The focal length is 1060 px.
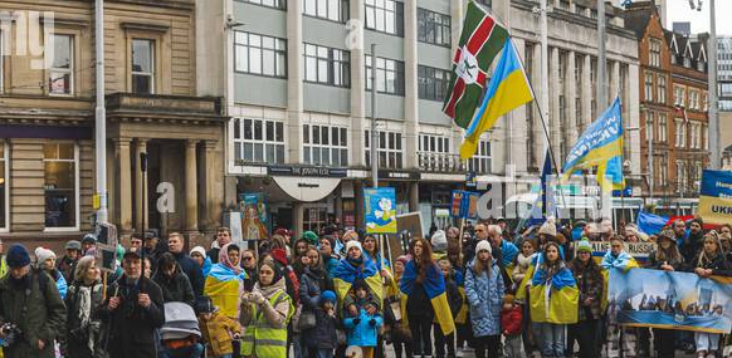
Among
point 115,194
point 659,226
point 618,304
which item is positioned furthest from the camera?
point 115,194

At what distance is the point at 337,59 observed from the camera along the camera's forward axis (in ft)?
180

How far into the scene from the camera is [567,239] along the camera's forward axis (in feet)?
54.4

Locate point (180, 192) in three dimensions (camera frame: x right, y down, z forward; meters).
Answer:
(-8.08, 0.68, 49.12)

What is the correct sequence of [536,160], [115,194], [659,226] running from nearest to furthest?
[659,226]
[115,194]
[536,160]

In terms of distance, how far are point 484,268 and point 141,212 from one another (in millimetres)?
32878

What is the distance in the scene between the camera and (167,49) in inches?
1944

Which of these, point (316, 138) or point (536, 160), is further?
point (536, 160)

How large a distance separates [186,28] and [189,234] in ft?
31.1

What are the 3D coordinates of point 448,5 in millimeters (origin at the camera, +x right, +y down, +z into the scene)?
(4817, -10003, 62023)

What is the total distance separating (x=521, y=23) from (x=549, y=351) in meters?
56.5

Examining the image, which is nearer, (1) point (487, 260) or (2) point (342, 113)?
(1) point (487, 260)

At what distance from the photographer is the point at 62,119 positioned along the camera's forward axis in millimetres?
46728

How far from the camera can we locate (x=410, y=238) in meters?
18.1

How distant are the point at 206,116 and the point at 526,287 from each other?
34.6 m

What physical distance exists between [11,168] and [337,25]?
56.6ft

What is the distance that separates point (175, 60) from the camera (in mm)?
49520

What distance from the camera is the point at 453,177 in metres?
59.8

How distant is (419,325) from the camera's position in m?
14.7

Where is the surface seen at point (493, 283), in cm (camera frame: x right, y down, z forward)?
(181, 148, 1498)

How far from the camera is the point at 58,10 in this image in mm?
47150

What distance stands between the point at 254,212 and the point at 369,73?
12261 millimetres

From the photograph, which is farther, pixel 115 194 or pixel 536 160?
pixel 536 160
